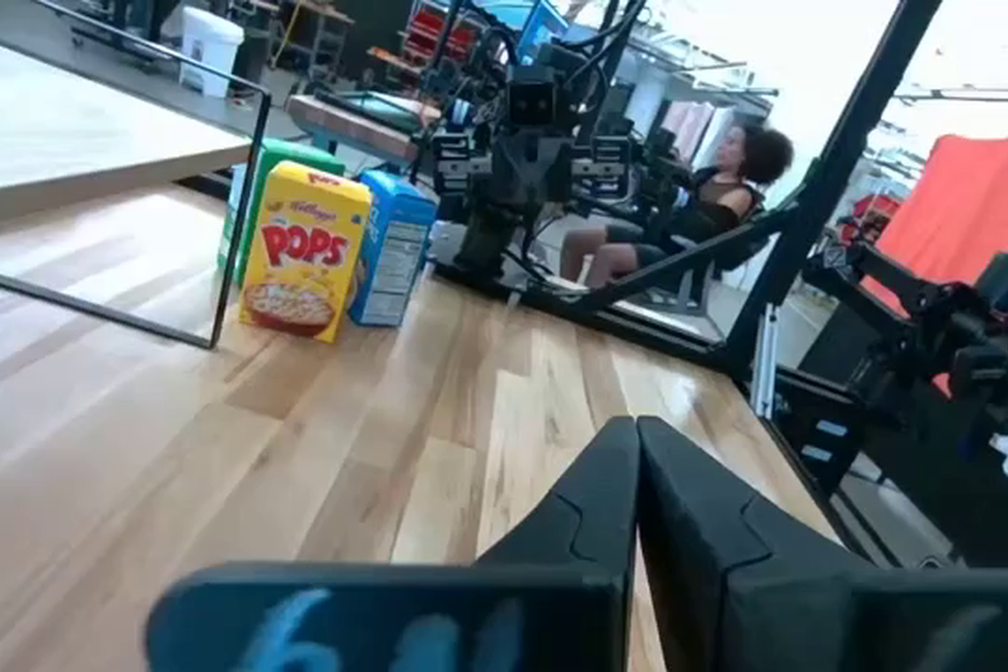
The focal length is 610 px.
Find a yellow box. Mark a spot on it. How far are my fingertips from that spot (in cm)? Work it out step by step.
Where the fingertips would meet: at (642, 446), depth ~ 11.0 cm
Yellow box: at (303, 260), depth ~ 45.5 cm
Forward = object depth - fingertip depth = 45.5 - 11.0 = 34.5 cm
Right of the fingertips ~ -22.4 cm
Down from the fingertips ~ -8.0 cm
Distance = sqrt(forward**2 + right**2 + down**2) = sqrt(34.5**2 + (-22.4)**2 + (-8.0)**2) = 41.9 cm
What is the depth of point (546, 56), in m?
0.60
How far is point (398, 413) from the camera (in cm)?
43.9
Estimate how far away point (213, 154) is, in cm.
30.8
